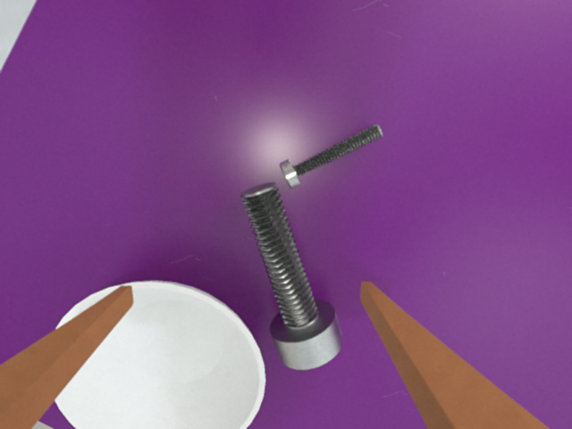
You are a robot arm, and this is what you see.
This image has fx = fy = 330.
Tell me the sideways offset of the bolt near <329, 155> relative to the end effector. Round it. It comes to 4 cm to the right.
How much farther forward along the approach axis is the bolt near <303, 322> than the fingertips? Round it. Something like 4 cm.
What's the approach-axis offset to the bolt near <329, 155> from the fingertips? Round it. About 5 cm along the axis.
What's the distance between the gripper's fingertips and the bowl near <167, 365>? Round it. That's about 12 cm.
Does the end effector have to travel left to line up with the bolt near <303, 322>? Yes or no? no
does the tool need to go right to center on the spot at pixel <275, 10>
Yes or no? yes
